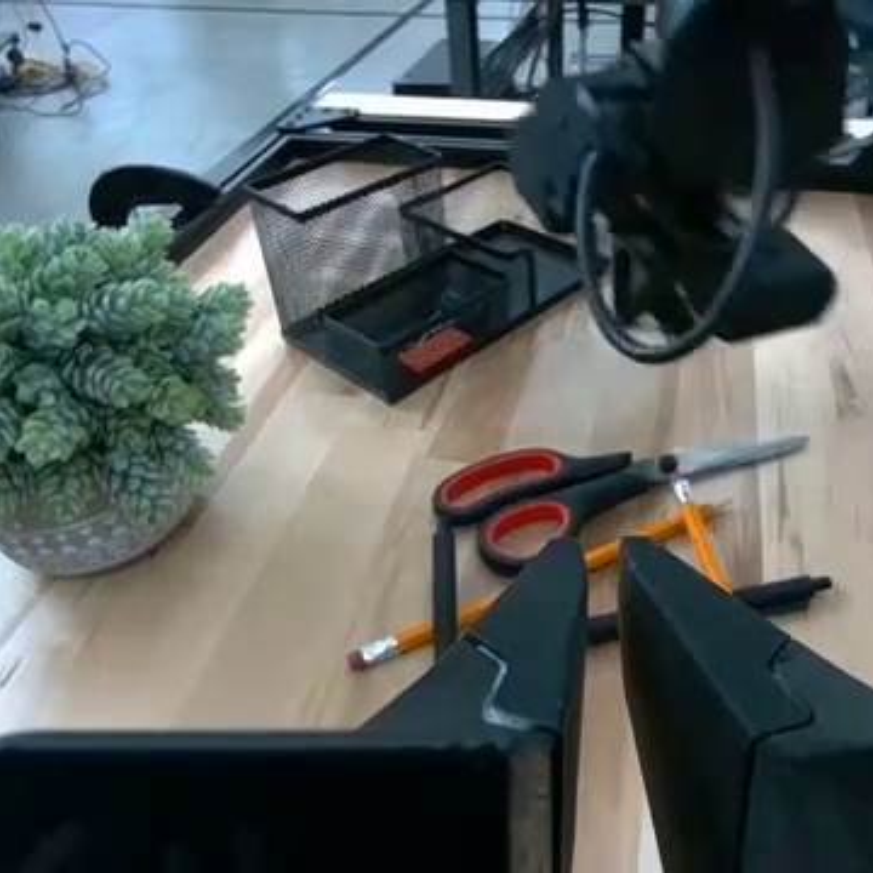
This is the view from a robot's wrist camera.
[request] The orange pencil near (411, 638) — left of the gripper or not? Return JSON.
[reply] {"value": true}
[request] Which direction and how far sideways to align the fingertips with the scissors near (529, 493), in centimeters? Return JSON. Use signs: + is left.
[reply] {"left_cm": 1.8}
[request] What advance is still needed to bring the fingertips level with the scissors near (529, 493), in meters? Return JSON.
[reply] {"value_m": 0.253}
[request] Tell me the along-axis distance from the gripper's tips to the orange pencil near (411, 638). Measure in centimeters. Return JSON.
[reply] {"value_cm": 17.4}
